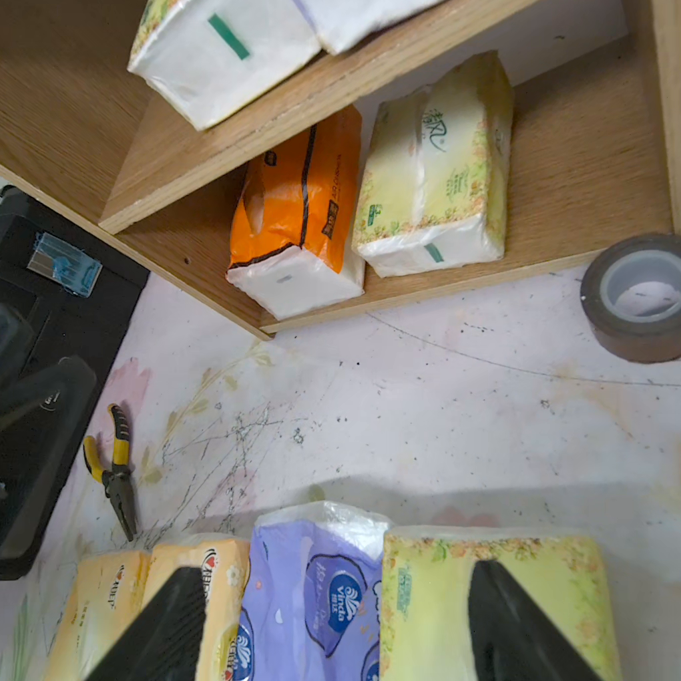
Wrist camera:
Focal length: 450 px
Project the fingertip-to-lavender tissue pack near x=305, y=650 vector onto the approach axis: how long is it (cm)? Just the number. 7
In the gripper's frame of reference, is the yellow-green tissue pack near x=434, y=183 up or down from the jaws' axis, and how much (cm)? up by 4
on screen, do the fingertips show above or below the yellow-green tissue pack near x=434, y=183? below
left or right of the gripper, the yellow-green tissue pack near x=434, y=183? right
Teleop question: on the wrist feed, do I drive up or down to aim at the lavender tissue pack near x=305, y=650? down
